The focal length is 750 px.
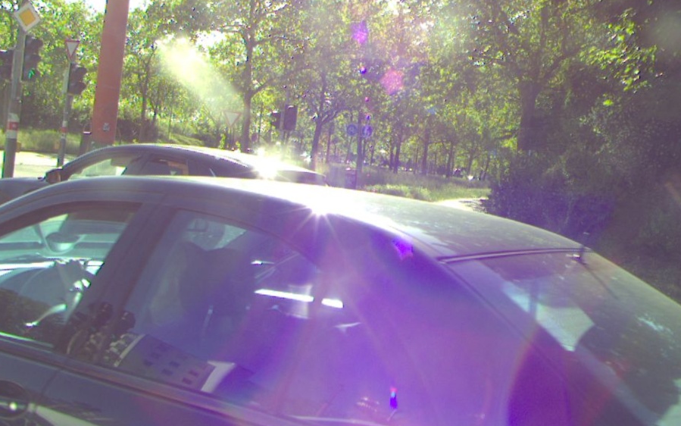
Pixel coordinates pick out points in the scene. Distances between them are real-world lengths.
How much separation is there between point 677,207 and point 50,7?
35655 millimetres

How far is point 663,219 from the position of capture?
14066 mm

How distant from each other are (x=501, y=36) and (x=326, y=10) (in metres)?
7.86

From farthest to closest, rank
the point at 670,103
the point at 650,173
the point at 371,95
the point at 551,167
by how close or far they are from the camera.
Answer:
the point at 371,95 > the point at 551,167 > the point at 650,173 > the point at 670,103

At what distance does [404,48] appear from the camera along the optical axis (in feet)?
95.9

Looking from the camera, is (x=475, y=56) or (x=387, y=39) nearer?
(x=387, y=39)

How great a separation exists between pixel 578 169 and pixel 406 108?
1430cm

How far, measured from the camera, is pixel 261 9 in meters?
37.0

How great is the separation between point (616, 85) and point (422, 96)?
625 inches

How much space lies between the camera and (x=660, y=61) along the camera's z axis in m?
12.9

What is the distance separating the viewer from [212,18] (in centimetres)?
3349

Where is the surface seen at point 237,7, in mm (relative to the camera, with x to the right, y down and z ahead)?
(-4510, -8697, 32758)

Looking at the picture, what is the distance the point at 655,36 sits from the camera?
1183 centimetres

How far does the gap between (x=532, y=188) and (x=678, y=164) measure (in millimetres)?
3261

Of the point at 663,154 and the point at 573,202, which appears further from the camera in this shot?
the point at 663,154

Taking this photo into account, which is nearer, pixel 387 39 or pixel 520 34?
pixel 387 39

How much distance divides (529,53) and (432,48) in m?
4.52

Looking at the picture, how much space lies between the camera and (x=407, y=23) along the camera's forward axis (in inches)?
1154

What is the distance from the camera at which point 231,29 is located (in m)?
39.0

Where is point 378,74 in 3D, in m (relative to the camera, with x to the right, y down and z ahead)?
(1.64, -5.69, 31.58)

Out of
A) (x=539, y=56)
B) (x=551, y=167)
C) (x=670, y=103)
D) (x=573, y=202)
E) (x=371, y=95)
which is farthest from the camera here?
(x=371, y=95)

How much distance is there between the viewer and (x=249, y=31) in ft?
107

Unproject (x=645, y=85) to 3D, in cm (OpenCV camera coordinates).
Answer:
(526, -212, 1260)
